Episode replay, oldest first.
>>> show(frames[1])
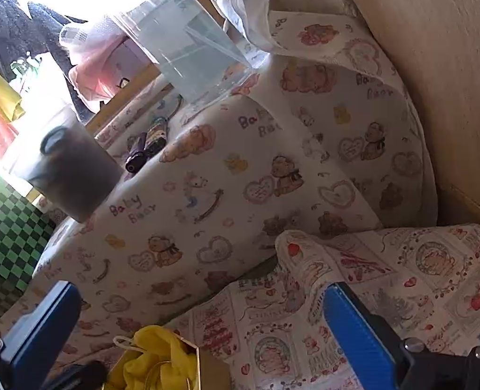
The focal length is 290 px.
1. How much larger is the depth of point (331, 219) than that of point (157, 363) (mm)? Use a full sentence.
Point (331, 219) is more remote from the camera than point (157, 363) by 44 mm.
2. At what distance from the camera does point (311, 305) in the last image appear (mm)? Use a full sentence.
Point (311, 305) in the last image sits 203 mm from the camera.
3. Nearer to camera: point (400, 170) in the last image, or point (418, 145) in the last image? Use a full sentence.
Depth-wise, of point (400, 170) in the last image and point (418, 145) in the last image, the nearer is point (418, 145) in the last image.
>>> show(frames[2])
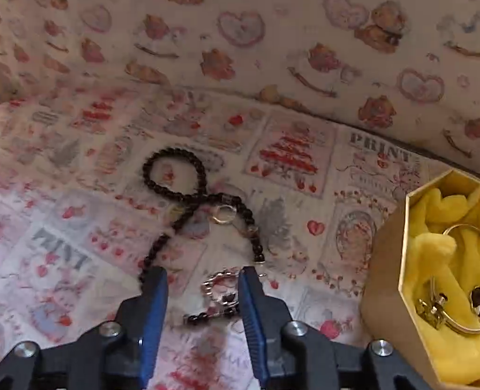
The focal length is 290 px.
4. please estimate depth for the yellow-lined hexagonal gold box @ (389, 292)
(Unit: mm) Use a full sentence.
Measured from the camera, the yellow-lined hexagonal gold box @ (389, 292) is 108 mm away.
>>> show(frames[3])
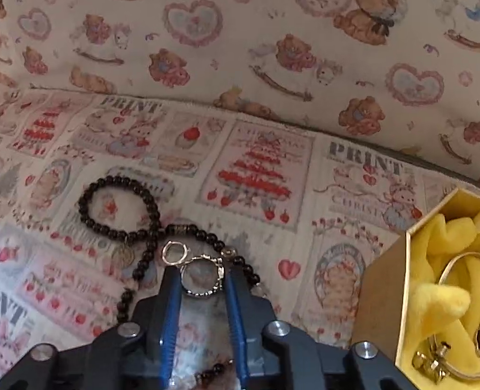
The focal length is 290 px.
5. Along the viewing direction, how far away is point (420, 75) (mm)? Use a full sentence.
Point (420, 75) lies at roughly 127 mm from the camera.
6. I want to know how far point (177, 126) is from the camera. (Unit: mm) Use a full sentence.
Point (177, 126) is at a depth of 183 mm.
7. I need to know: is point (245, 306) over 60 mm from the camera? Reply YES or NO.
YES
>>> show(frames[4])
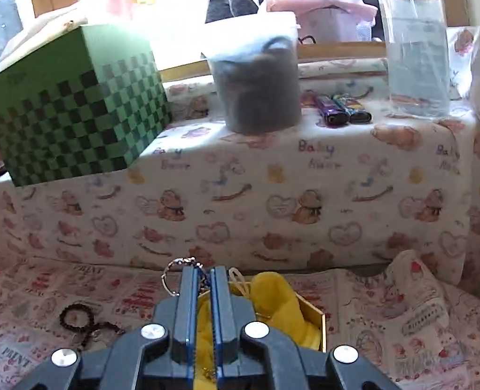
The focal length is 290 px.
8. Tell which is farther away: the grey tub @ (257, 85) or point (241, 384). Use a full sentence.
Between point (241, 384) and the grey tub @ (257, 85), the one that lies farther from the camera is the grey tub @ (257, 85).
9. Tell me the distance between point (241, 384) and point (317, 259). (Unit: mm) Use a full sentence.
In the real scene, point (241, 384) and point (317, 259) are separated by 239 mm, point to point.
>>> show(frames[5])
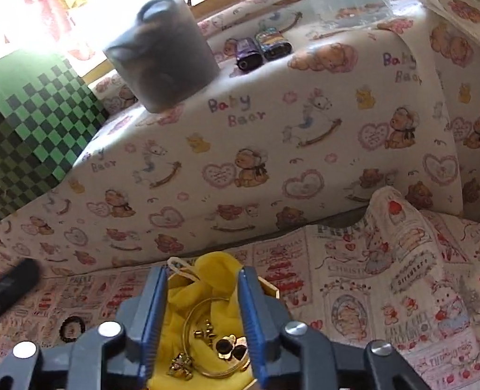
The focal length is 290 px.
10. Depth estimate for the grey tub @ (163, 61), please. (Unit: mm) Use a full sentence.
The camera sees the grey tub @ (163, 61) at a depth of 198 mm.
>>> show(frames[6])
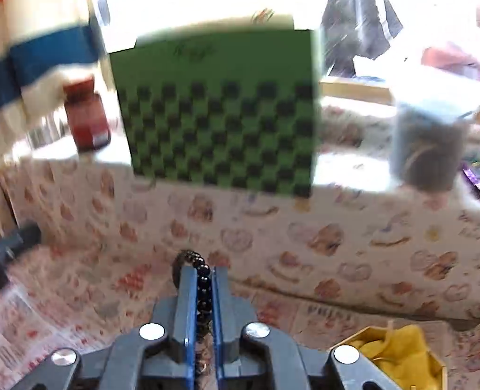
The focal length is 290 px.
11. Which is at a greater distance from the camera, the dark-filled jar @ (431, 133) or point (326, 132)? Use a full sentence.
Of the two, the dark-filled jar @ (431, 133) and point (326, 132), the farther is point (326, 132).
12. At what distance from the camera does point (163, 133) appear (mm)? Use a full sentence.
The depth at point (163, 133) is 237 mm.
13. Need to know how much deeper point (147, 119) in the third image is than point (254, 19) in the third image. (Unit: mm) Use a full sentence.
Along the viewing axis, point (147, 119) in the third image lies beyond point (254, 19) in the third image by 55 mm.
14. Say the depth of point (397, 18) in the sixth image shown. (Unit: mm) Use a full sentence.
From the lens, point (397, 18) in the sixth image shown is about 466 mm away.
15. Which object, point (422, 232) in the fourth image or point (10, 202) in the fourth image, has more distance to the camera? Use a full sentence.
Between point (422, 232) in the fourth image and point (10, 202) in the fourth image, the greater distance from the camera belongs to point (10, 202) in the fourth image.
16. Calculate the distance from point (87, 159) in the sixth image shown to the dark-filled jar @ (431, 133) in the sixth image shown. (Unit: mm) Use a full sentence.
The distance from point (87, 159) in the sixth image shown to the dark-filled jar @ (431, 133) in the sixth image shown is 384 mm.
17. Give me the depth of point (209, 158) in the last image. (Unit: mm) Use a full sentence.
The distance from the camera to point (209, 158) in the last image comes out to 237 mm.
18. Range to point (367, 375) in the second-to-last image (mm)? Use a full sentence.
Relative to the camera, point (367, 375) in the second-to-last image sits at a depth of 65 mm.
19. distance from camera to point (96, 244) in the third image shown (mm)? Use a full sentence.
Point (96, 244) in the third image shown appears at a camera distance of 134 mm.
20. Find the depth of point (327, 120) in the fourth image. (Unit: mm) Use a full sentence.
The distance from the camera to point (327, 120) in the fourth image is 245 mm.
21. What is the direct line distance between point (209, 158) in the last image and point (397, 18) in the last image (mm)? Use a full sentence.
The direct distance between point (209, 158) in the last image and point (397, 18) in the last image works out to 561 mm.
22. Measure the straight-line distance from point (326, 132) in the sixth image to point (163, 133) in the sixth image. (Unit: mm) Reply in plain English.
Straight-line distance, point (326, 132) in the sixth image to point (163, 133) in the sixth image: 189 mm.
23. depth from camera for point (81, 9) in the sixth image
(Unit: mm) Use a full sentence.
Seen from the camera, point (81, 9) in the sixth image lies at a depth of 271 mm.
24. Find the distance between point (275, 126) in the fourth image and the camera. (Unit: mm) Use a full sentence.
Point (275, 126) in the fourth image appears at a camera distance of 249 mm.
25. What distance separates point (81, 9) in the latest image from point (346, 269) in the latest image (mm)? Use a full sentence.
Going straight from point (81, 9) in the latest image to point (346, 269) in the latest image covers 439 mm.
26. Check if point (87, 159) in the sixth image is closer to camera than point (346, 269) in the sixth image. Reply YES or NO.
NO
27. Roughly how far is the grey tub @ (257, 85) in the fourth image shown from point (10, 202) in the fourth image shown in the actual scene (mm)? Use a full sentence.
In the real scene, the grey tub @ (257, 85) in the fourth image shown and point (10, 202) in the fourth image shown are separated by 364 mm, point to point.
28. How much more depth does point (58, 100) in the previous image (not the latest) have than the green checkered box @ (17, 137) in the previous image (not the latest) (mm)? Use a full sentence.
The difference in camera distance, point (58, 100) in the previous image (not the latest) minus the green checkered box @ (17, 137) in the previous image (not the latest), is 52 mm.
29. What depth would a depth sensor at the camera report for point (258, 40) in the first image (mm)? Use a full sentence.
The depth of point (258, 40) in the first image is 197 mm.
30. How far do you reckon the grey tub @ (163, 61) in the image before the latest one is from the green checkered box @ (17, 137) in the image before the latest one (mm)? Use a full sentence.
Taking depth into account, the grey tub @ (163, 61) in the image before the latest one and the green checkered box @ (17, 137) in the image before the latest one are 137 mm apart.
